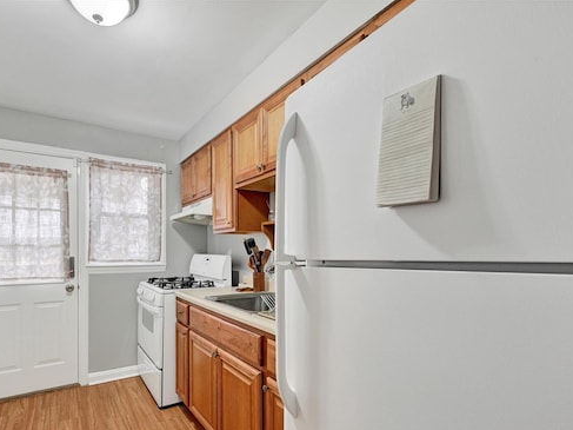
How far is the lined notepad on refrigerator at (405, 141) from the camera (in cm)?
58.1
